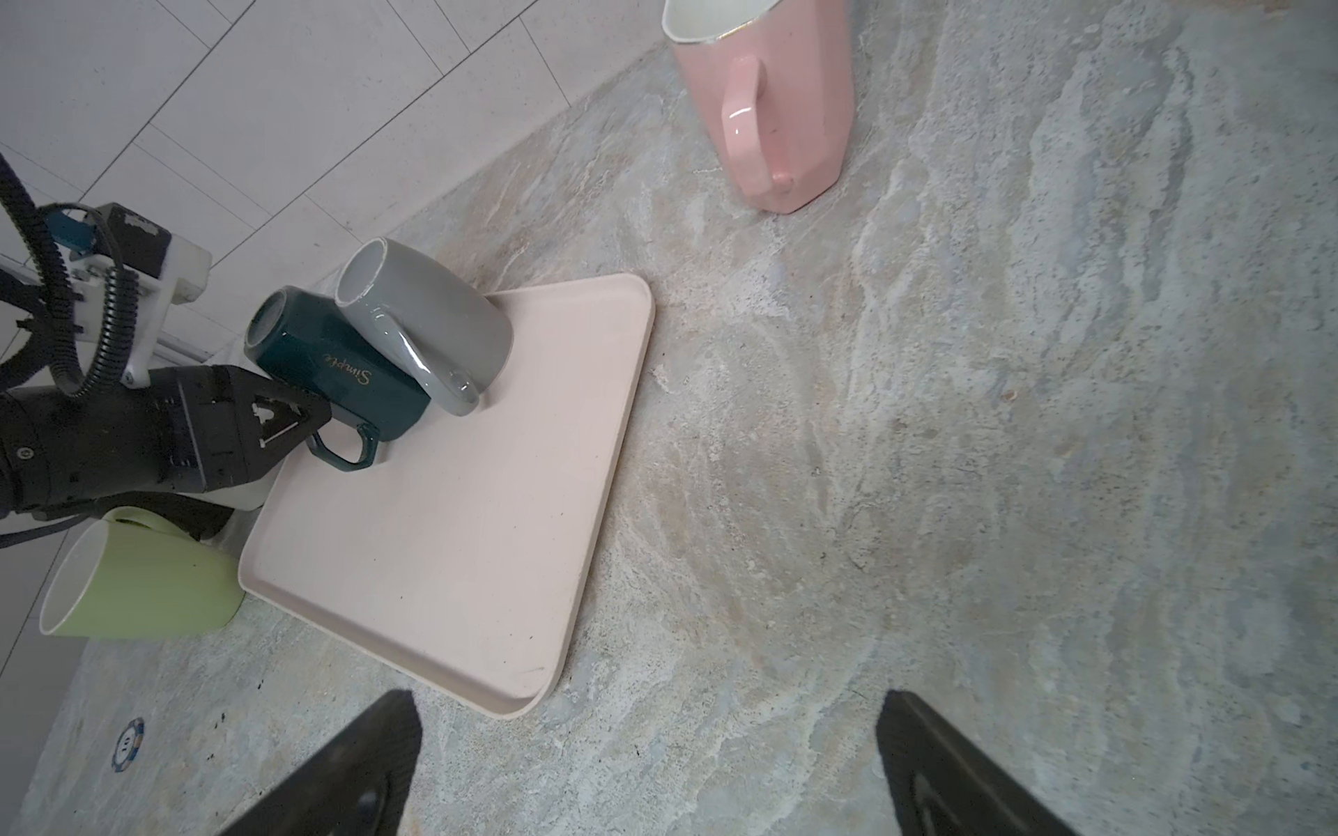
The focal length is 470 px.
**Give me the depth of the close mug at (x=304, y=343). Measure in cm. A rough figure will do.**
32 cm

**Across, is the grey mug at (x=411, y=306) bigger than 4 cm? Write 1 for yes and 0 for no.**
1

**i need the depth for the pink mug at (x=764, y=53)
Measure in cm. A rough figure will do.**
21 cm

